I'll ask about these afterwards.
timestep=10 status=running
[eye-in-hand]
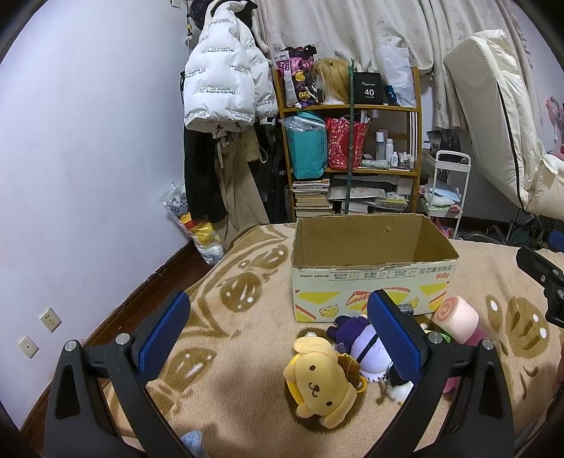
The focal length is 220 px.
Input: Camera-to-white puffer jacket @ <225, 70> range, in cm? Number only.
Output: 63.7
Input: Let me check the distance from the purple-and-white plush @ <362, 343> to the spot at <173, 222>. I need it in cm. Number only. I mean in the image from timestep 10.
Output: 117.3
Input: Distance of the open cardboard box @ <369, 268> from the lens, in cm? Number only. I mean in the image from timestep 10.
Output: 24.3
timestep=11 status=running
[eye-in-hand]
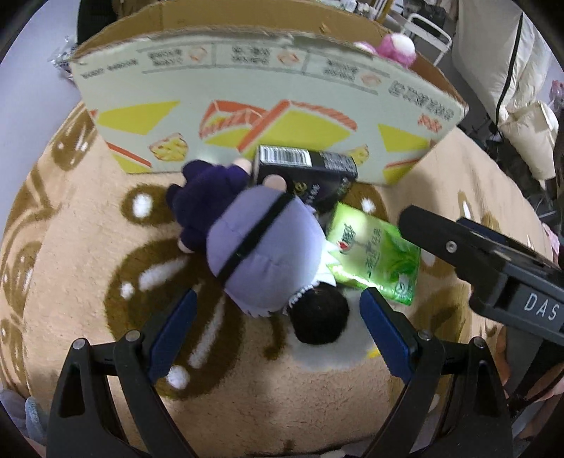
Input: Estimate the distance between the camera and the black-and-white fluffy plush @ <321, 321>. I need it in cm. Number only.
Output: 10.5
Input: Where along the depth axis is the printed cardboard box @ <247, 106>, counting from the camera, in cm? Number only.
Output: 9.9
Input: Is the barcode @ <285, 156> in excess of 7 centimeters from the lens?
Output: Yep.
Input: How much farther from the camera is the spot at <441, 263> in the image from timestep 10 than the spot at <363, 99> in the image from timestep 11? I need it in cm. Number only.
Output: 13.1
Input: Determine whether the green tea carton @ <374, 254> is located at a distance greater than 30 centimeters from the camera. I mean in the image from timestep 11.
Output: Nope.
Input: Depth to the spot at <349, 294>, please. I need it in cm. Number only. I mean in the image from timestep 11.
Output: 11.6
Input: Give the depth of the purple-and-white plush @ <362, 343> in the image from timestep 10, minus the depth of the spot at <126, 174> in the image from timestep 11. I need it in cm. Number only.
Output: 8.5
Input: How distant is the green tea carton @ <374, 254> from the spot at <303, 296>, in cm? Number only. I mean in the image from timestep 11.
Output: 5.6
